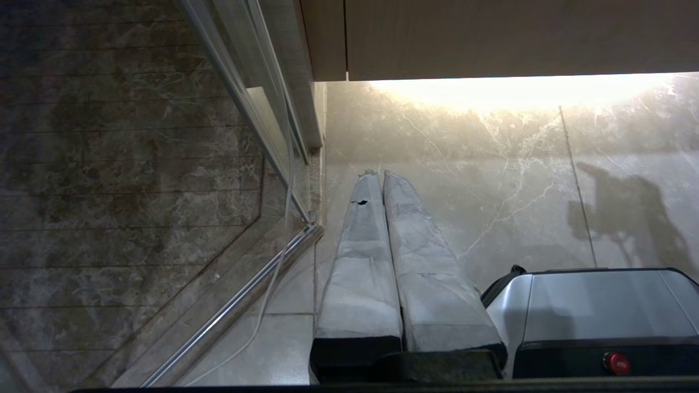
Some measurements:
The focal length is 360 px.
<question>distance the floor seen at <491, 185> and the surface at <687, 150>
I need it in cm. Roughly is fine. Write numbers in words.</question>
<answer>Forty-seven centimetres</answer>
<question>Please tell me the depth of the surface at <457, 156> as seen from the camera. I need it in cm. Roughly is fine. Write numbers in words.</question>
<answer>Eighty-two centimetres</answer>
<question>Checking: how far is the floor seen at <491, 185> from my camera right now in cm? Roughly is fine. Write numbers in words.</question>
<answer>Eighty centimetres</answer>
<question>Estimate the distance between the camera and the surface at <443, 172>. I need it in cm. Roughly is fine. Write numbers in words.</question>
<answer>Eighty-one centimetres</answer>
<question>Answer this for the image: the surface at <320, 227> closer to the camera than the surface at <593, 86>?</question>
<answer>Yes</answer>
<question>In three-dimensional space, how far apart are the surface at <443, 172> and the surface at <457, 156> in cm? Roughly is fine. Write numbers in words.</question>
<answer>Five centimetres</answer>
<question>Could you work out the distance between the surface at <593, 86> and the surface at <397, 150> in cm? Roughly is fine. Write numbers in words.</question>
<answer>Fifty-three centimetres</answer>
